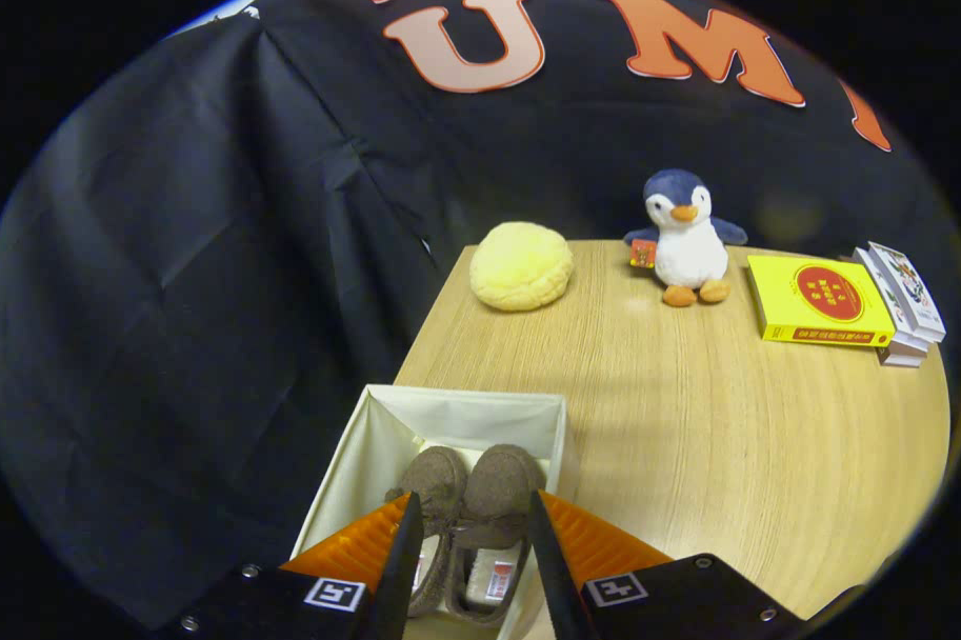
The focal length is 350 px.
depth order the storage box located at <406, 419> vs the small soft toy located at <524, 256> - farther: the small soft toy
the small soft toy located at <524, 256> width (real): 16 cm
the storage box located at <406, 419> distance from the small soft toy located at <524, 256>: 31 cm
